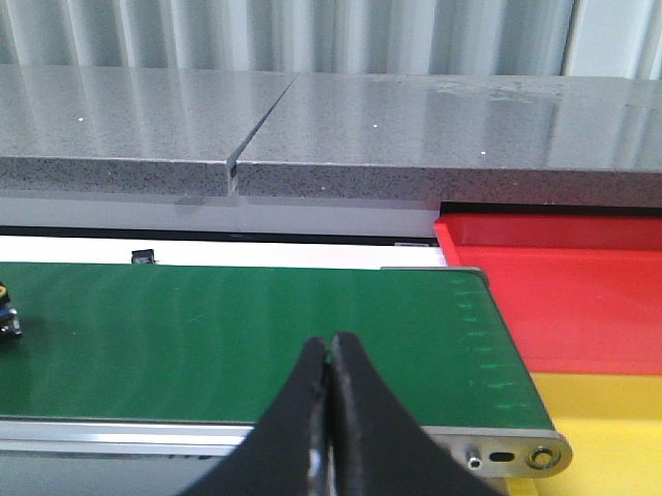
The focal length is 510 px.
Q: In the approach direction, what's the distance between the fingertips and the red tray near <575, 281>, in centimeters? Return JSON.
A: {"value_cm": 35.2}
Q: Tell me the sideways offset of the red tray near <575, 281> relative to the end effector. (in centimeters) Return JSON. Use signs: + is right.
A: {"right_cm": 23.3}
